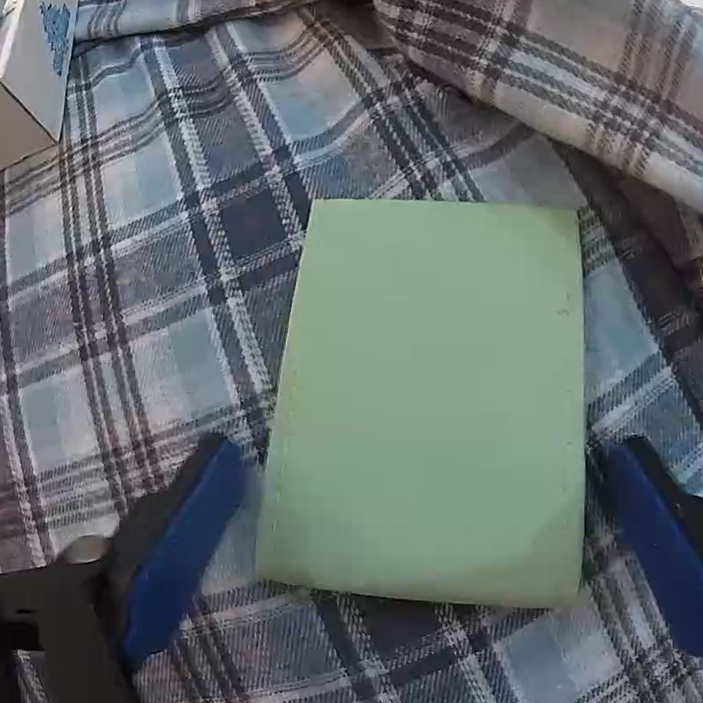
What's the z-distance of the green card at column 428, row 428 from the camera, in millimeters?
114
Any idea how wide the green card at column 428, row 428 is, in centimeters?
6.9
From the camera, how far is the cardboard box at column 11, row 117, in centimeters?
12.9
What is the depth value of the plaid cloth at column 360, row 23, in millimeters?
157
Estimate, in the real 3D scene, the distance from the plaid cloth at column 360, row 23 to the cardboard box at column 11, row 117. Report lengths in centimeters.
12.0
